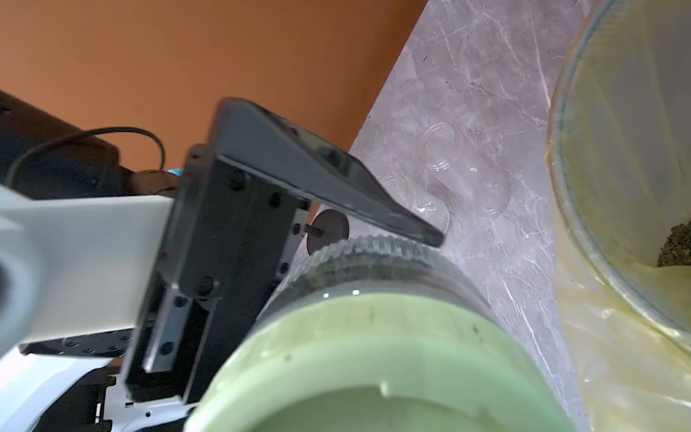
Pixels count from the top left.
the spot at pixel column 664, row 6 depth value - 0.202 m.
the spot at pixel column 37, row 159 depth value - 0.160 m.
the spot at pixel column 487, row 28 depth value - 0.604 m.
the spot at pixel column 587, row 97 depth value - 0.203 m.
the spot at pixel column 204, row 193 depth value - 0.130 m.
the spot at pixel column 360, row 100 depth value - 0.790 m.
